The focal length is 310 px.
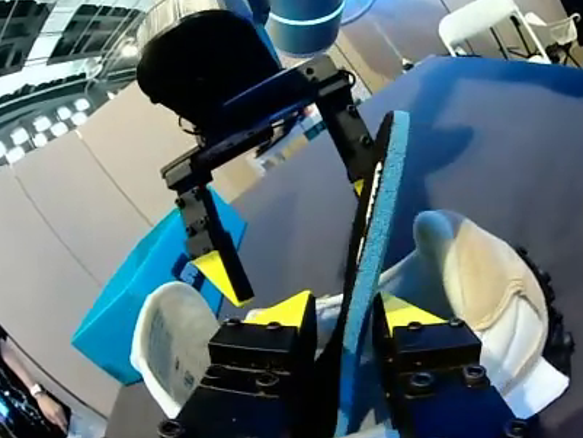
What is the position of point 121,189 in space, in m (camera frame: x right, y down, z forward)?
(-1.412, -0.185, 2.252)

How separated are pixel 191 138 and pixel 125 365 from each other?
8.094 ft

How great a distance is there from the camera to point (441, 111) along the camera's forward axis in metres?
0.448

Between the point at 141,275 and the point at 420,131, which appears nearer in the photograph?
the point at 141,275

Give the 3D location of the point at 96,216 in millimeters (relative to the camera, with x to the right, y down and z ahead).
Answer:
(-1473, 34, 1978)

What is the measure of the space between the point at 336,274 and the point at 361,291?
0.246 m

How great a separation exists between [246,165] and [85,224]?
1.470 m

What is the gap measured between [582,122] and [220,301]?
55.1 cm

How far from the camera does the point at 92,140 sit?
2111 mm

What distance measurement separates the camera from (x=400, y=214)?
13.04 inches

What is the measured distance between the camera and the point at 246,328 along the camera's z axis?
9.3cm

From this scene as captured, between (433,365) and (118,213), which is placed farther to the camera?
(118,213)

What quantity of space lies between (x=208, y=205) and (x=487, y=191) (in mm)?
246

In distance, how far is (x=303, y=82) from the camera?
160 millimetres

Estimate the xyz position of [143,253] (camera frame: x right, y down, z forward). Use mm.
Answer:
(-402, 104, 761)

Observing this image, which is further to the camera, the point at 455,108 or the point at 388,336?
the point at 455,108

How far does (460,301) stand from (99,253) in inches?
89.75

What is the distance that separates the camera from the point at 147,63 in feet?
0.401

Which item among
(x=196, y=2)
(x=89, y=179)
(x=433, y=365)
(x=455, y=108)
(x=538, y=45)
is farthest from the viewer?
(x=89, y=179)

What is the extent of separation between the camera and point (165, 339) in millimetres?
121

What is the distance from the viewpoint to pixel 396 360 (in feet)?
0.246

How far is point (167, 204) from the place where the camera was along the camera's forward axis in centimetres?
248.7

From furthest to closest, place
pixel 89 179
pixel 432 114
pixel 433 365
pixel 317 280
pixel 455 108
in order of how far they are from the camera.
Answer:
pixel 89 179 > pixel 432 114 > pixel 455 108 > pixel 317 280 > pixel 433 365
